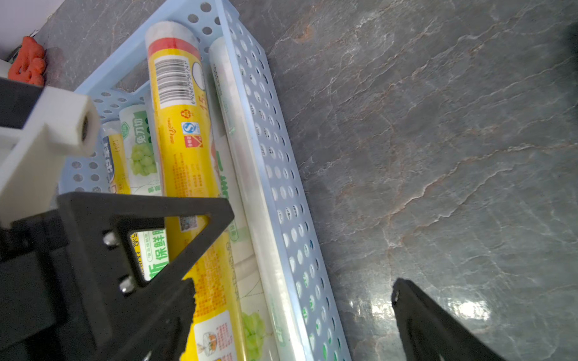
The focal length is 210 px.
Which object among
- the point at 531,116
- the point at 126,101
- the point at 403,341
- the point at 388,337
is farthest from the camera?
the point at 126,101

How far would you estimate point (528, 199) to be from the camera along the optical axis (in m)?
0.143

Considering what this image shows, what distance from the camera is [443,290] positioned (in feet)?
0.534

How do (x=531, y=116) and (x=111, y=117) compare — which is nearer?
(x=531, y=116)

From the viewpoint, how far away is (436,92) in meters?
0.164

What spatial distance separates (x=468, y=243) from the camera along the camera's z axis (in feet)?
0.512

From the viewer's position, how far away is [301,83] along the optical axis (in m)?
0.209

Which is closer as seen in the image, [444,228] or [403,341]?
[403,341]

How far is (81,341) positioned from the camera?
7.7 centimetres

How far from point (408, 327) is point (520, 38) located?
194 mm

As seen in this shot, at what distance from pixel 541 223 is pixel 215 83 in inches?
10.39

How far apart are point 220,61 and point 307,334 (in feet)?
0.664

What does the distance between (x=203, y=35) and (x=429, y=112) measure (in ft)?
0.664

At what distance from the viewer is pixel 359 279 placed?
0.187m

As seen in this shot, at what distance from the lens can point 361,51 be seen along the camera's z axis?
7.35 inches

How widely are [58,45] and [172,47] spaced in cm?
48.8

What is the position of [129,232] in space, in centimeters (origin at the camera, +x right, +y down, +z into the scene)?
(-7.1, 2.2, 9.7)

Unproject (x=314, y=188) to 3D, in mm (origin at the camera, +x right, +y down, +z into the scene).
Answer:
(24, 7, 203)

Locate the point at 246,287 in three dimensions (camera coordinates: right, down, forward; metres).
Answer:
(-0.036, 0.084, 0.184)

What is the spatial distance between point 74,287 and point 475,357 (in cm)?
12.9

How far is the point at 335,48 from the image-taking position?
19.6 cm

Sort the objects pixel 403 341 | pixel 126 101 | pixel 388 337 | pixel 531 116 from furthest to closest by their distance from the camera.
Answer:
pixel 126 101 → pixel 388 337 → pixel 531 116 → pixel 403 341
